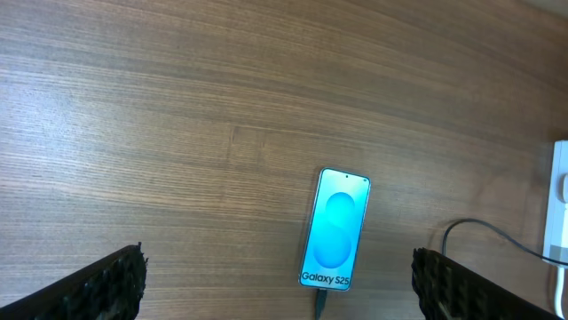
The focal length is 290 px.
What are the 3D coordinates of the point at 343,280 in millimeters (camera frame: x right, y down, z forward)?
(74, 149, 359)

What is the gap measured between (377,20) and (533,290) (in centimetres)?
49.7

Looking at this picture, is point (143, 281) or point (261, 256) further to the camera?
point (261, 256)

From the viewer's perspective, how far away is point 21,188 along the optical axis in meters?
0.274

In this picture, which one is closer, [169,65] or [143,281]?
[143,281]

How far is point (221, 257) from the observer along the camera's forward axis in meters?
0.327

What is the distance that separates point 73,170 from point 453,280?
13.15 inches

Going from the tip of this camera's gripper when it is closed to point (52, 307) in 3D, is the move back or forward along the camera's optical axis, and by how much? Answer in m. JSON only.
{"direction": "back", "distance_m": 0.036}

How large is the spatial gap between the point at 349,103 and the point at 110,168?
0.948ft

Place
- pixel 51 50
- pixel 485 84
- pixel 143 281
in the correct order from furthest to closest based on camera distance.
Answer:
pixel 485 84 → pixel 51 50 → pixel 143 281

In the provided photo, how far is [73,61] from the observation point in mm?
289

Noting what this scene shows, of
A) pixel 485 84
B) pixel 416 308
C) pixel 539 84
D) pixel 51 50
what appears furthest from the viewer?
pixel 539 84

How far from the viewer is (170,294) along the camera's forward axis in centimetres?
31.1

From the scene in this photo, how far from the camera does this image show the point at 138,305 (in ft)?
0.306

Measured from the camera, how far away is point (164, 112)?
313 mm

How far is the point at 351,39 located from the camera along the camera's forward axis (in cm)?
37.9

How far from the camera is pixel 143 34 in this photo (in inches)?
12.13

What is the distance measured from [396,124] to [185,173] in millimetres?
283

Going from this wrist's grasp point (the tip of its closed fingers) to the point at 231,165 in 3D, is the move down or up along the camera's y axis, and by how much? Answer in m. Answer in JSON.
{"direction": "up", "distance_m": 0.028}

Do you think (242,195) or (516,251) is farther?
(516,251)

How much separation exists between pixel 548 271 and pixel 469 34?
41.1cm

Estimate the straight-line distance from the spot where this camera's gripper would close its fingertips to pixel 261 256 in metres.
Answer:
0.258

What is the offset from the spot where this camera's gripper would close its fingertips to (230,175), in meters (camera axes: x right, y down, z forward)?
(-0.062, -0.017, 0.236)

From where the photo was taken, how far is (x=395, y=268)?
392 millimetres

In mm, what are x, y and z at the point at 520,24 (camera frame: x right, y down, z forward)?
(387, -224, 468)

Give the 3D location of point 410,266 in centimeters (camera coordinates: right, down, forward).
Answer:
(17.4, 14.6, 39.7)

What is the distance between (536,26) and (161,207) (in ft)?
2.106
